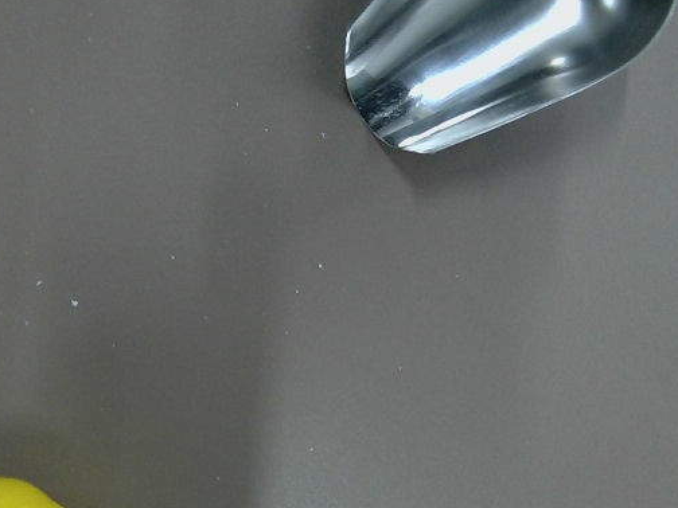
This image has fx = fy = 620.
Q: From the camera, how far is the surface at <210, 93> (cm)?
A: 29.9 centimetres
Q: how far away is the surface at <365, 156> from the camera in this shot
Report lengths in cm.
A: 30.0 centimetres
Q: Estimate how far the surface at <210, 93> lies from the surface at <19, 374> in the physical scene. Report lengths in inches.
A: 6.5 inches
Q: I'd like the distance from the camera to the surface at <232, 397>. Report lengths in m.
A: 0.301 metres
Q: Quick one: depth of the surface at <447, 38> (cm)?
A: 28.2 centimetres
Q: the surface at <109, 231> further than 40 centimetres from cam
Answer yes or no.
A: no
